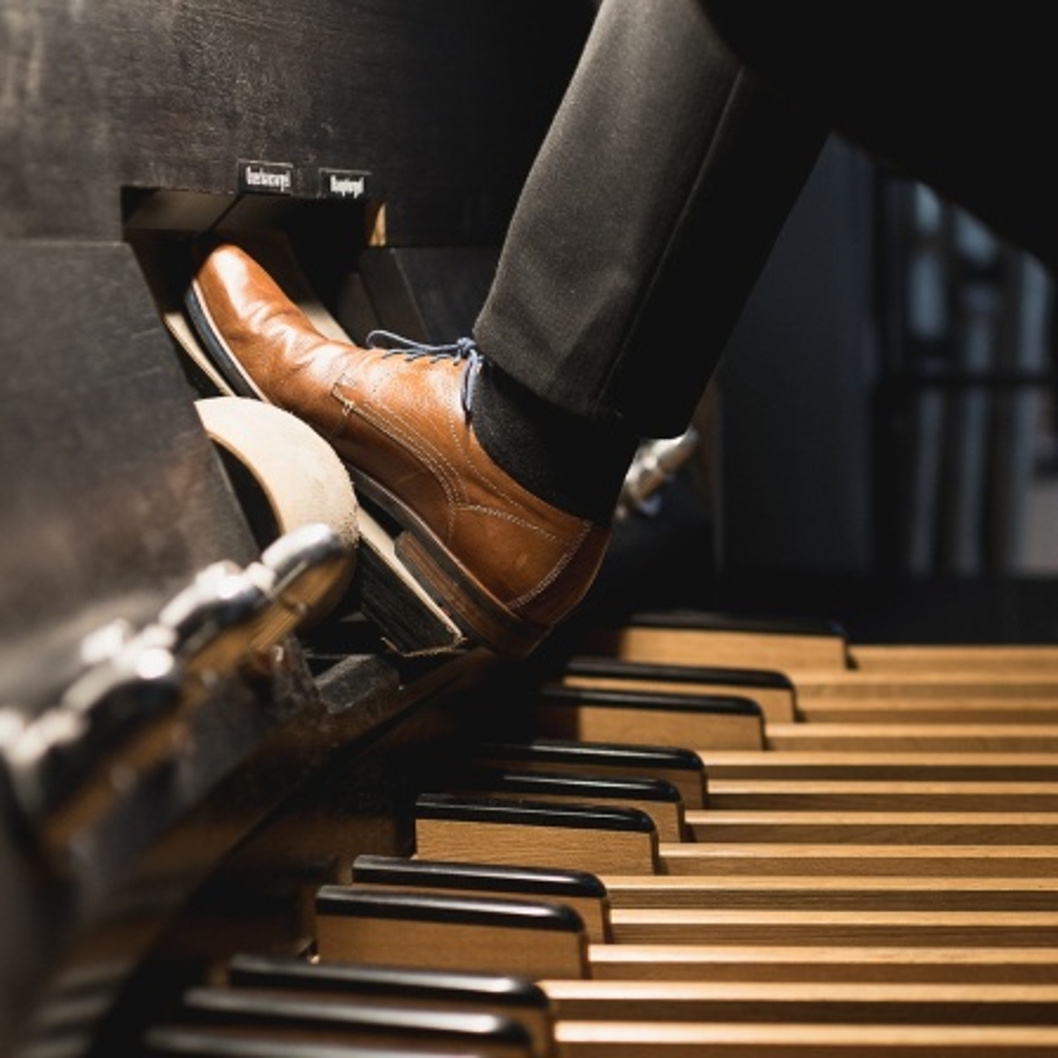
real length of the brown leather shoe @ (407, 454) (m): 0.3
real length of the shoe sole @ (402, 558) (m): 0.3
the brown leather shoe @ (407, 454) grip opening (m): 0.1
the brown leather shoe @ (407, 454) depth value (m): 1.6
